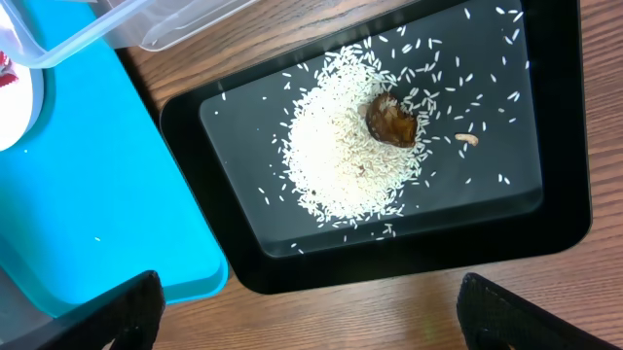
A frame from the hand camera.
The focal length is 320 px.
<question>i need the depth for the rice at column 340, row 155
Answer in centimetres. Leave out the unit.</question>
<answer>25.8</answer>
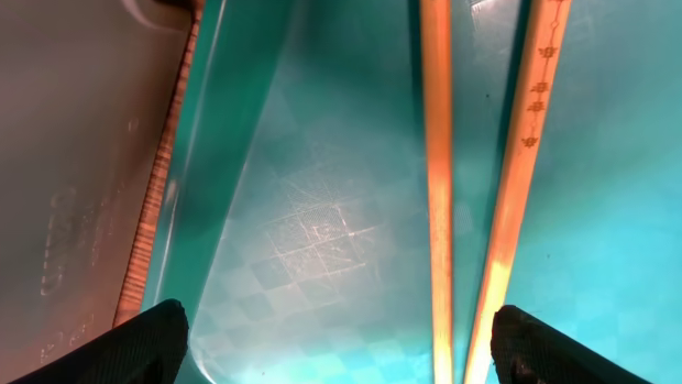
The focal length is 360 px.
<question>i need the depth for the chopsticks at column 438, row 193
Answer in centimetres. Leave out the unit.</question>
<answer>10.4</answer>
